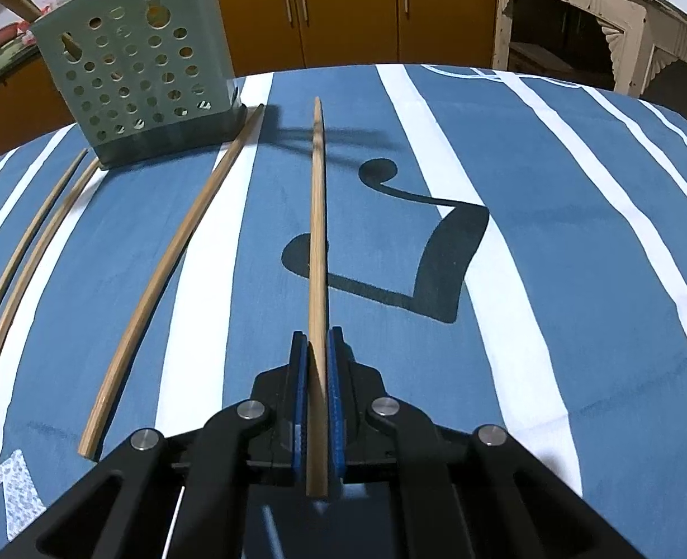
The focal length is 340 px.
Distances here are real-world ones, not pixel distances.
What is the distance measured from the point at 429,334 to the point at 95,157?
0.307 meters

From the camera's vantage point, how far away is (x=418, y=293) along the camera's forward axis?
0.146 metres

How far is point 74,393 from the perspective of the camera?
0.118 meters

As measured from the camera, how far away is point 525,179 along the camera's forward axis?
0.189 metres

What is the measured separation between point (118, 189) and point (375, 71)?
254 mm

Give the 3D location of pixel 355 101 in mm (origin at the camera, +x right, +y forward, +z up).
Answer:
(11, 253, 144)

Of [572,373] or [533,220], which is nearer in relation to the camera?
[572,373]

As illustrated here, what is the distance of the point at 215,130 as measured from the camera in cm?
22.0

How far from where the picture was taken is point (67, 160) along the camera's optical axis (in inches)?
9.61

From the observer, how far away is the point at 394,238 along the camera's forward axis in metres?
0.165

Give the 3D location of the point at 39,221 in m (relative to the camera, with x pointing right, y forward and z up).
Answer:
(-0.240, 0.192, 0.041)

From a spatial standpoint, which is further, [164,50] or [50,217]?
[50,217]

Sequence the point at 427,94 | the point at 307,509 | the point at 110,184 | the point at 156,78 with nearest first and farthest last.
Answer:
the point at 307,509, the point at 156,78, the point at 110,184, the point at 427,94

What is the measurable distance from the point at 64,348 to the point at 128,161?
0.163 metres

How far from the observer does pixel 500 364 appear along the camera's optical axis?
4.88 inches

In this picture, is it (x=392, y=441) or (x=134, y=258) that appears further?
(x=134, y=258)

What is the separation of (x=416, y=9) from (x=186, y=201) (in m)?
1.305

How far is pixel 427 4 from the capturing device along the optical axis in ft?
3.171

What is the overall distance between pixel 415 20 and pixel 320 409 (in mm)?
1403

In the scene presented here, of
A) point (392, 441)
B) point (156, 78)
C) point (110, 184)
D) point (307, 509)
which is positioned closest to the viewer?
point (392, 441)

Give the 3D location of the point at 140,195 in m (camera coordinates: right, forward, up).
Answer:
(-0.137, 0.198, 0.055)

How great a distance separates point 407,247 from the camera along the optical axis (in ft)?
0.528

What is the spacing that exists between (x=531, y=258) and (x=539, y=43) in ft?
4.839
